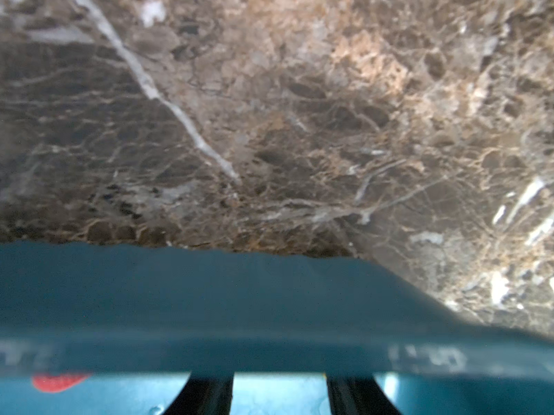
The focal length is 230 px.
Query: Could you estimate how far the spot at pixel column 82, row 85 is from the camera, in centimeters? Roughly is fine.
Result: About 8 centimeters.
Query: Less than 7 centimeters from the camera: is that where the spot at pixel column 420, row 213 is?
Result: Nope.
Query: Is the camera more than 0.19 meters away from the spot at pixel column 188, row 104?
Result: Nope.
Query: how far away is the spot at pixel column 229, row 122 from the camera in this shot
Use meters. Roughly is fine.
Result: About 0.09 meters.
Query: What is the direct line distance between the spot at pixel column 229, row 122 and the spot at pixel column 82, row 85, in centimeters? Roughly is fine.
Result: About 5 centimeters.
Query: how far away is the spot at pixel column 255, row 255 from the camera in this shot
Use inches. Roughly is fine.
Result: About 4 inches.
